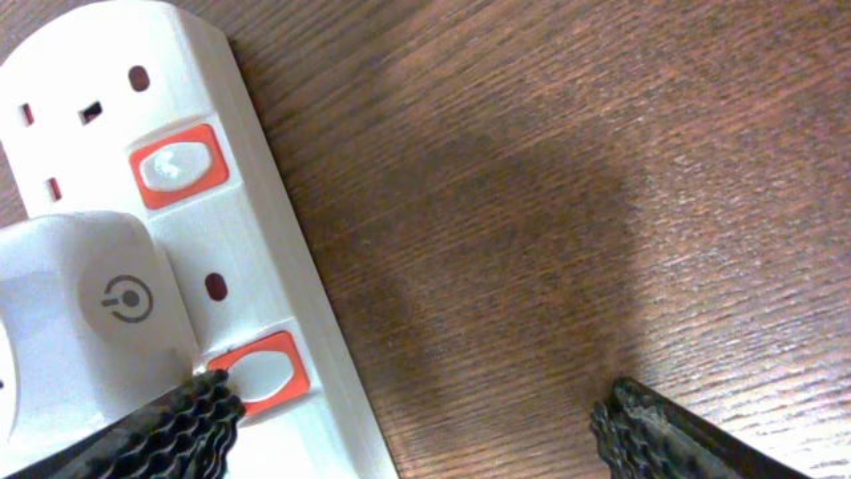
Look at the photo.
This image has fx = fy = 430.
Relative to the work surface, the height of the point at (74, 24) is 1 inch.
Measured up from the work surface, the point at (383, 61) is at 0 inches.
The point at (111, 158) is 1 inch above the work surface.
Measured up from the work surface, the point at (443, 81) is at 0 inches.
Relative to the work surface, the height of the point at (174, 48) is 1 inch.
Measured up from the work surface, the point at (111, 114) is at 1 inch.
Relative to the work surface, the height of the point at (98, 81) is 1 inch.
